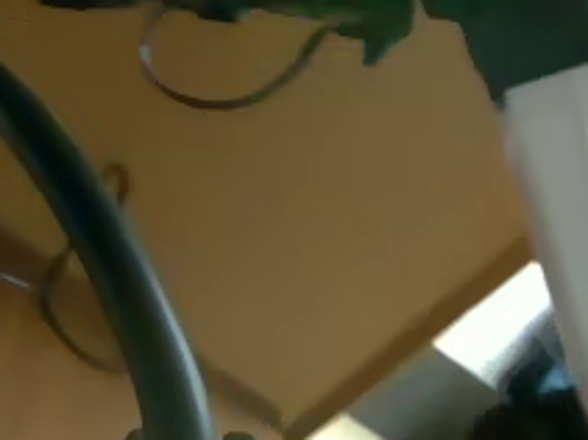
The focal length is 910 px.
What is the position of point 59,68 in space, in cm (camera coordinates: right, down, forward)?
(-23.0, -14.9, 86.4)

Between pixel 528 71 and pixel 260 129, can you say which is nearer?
pixel 528 71

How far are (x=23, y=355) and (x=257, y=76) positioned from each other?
1.125 ft

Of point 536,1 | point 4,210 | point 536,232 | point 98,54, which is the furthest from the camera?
point 4,210

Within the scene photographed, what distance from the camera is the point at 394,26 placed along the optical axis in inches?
13.91

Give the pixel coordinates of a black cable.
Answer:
(45, 187)

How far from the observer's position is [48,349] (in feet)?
2.769

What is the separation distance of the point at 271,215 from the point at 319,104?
0.443 feet

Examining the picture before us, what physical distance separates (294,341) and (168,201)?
224 mm

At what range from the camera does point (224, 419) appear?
979 millimetres

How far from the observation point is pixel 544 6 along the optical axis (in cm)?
33.7

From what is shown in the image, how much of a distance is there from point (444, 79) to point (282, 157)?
177 millimetres

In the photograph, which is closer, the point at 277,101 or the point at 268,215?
the point at 277,101

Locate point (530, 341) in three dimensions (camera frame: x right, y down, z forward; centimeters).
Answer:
(69.7, 35.7, 280.4)

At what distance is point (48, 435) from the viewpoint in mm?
763

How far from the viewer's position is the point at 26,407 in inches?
30.19

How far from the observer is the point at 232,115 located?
0.899 m

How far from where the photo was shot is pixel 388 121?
0.907m
